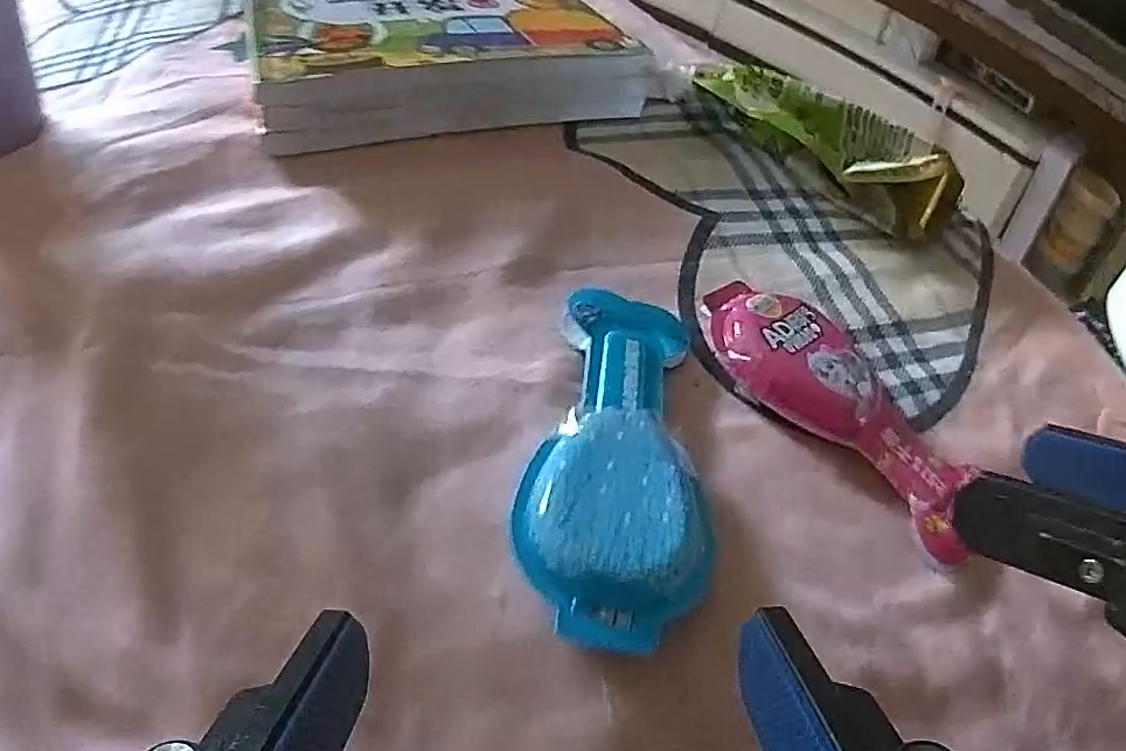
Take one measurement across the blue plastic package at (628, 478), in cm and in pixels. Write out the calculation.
Real size ≈ 4.0 cm
Edges: (535, 453), (707, 500)
Size in pixels = √((707 - 535)² + (500 - 453)²) = 178 px
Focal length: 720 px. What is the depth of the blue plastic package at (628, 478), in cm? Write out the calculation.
Depth = focal length × real size / size in pixels = 720 × 4.0 / 178 = 16.2 cm
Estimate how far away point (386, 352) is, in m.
0.188
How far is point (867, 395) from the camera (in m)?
0.186
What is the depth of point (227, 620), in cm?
13.9
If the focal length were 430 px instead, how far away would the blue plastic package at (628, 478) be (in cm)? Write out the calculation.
Depth = focal length × real size / size in pixels = 430 × 4.0 / 178 = 9.7 cm
